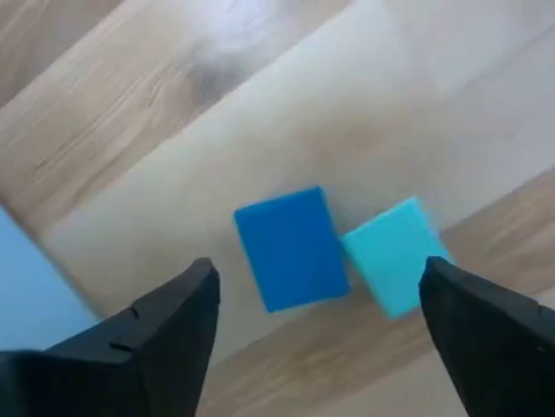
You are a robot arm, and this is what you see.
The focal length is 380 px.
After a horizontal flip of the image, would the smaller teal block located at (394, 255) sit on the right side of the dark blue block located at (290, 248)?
no
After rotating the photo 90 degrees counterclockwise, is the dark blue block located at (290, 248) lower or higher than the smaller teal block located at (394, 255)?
lower
